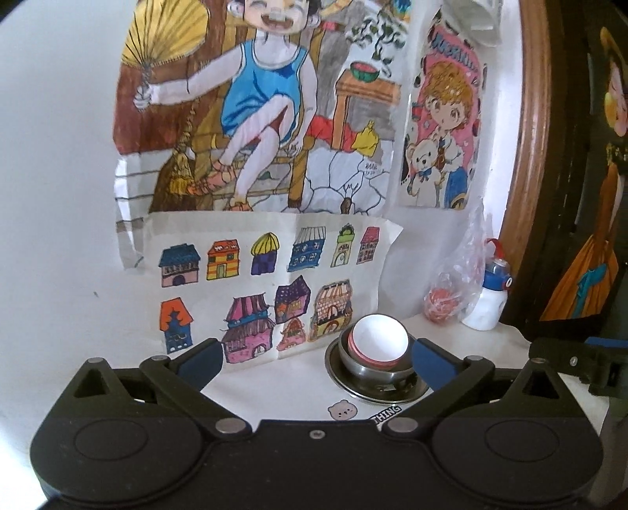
[request] Tell me how wide the small white bowl at (x=380, y=337) is. Use meters.
[reply] around 0.084 meters
[request] Camera distance of the small white bowl at (x=380, y=337) in meters?
[reply] around 0.414 meters
[request] What depth does the camera see the steel bowl at (x=367, y=374) at in meters?
[reply] around 0.367 meters
